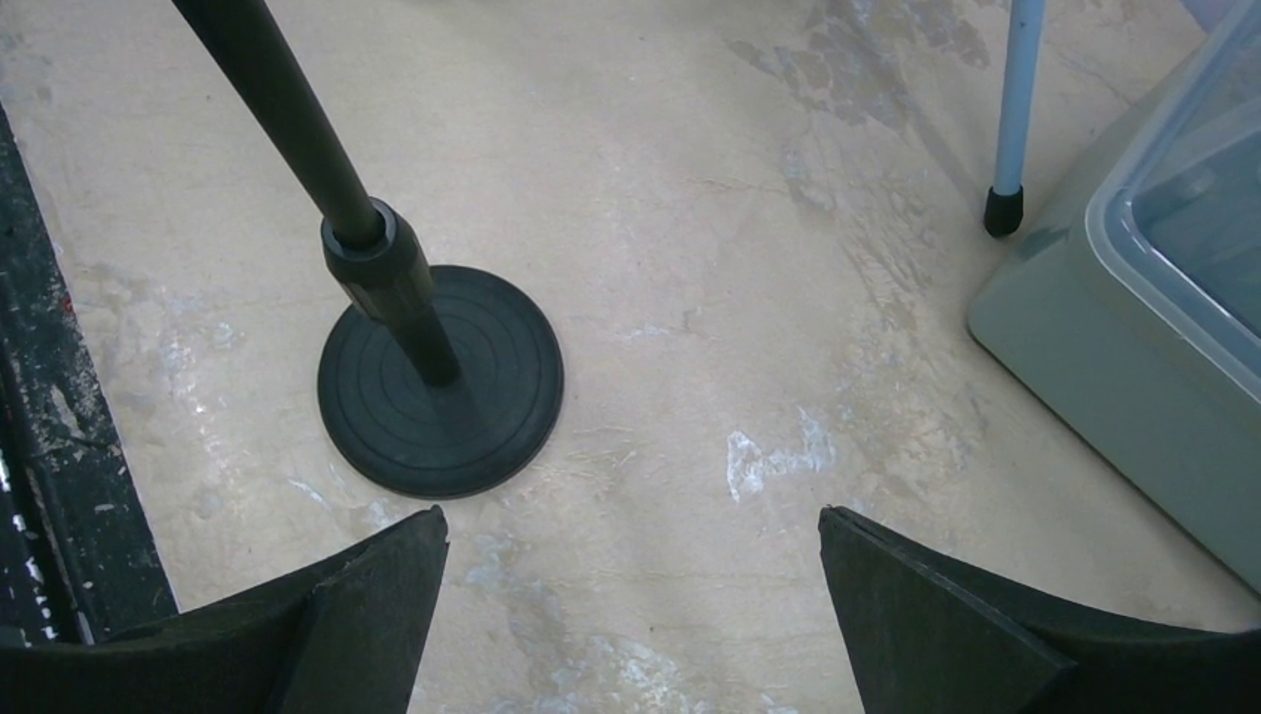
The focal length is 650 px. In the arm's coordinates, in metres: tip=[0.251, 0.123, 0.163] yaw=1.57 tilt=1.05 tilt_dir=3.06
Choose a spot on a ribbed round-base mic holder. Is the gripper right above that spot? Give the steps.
Ribbed round-base mic holder: pixel (439, 390)
Spot straight below the gripper: (584, 547)
Error right in the image ≈ -0.067 m
Error up in the image ≈ 0.067 m
Image right, in the arm's axes = (cos(yaw), sin(yaw)) = (cos(1.57), sin(1.57)) = (0.001, 1.000)
Image up, in the arm's axes = (-sin(yaw), cos(yaw)) = (-1.000, 0.001)
Move = error right × image right + error up × image up = -0.067 × (0.001, 1.000) + 0.067 × (-1.000, 0.001) = (-0.067, -0.067) m
Goal = tip + move = (0.251, 0.123) + (-0.067, -0.067) = (0.184, 0.056) m
Distance to move = √((-0.067)² + (-0.067)²) = 0.095 m
Lined up (within 0.02 m)? 0.095 ≥ 0.02, so no
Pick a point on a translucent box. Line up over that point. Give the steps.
Translucent box: pixel (1101, 342)
Spot straight below the gripper: (584, 547)
Error right in the image ≈ 0.216 m
Error up in the image ≈ 0.083 m
Image right, in the arm's axes = (cos(yaw), sin(yaw)) = (cos(1.57), sin(1.57)) = (0.001, 1.000)
Image up, in the arm's axes = (-sin(yaw), cos(yaw)) = (-1.000, 0.001)
Move = error right × image right + error up × image up = 0.216 × (0.001, 1.000) + 0.083 × (-1.000, 0.001) = (-0.083, 0.216) m
Goal = tip + move = (0.251, 0.123) + (-0.083, 0.216) = (0.168, 0.339) m
Distance to move = √((-0.083)² + 0.216²) = 0.231 m
Lined up already (within 0.02 m)? 0.231 ≥ 0.02, so no
